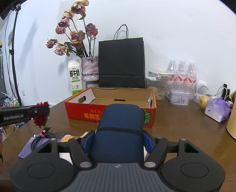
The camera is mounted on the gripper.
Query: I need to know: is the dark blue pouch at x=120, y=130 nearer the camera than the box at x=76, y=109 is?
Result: yes
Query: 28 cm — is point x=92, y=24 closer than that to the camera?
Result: no
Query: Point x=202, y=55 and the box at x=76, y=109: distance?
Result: Around 726 mm.
